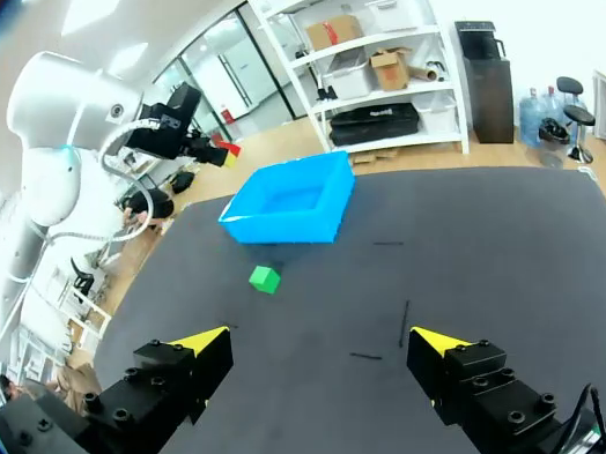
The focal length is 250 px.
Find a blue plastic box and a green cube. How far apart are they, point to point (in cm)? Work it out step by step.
Blue plastic box: pixel (293, 200), depth ≈ 51.4 cm
Green cube: pixel (265, 278), depth ≈ 35.5 cm
Offset across the image ≈ 14.8 cm
Depth offset = 51.4 - 35.5 = 15.9 cm
Total distance = √(offset across the image² + depth offset²) = √(14.8² + 15.9²) = 21.7 cm
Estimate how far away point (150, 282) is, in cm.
55.1
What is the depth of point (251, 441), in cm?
21.9
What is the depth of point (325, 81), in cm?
181.4
